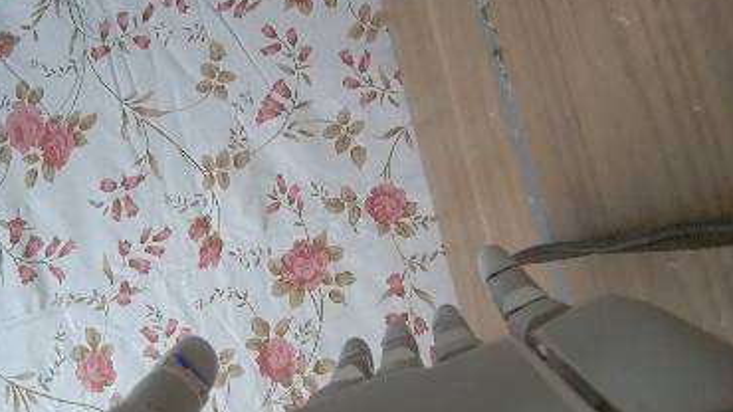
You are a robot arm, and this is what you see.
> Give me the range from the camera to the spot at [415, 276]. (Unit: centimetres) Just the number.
52.9
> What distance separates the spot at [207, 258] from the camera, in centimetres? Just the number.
52.5
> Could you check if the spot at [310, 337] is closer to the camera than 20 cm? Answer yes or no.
No
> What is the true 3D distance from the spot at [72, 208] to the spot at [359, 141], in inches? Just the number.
14.5
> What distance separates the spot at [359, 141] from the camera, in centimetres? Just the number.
55.3
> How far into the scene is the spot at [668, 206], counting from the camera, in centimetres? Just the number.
16.7
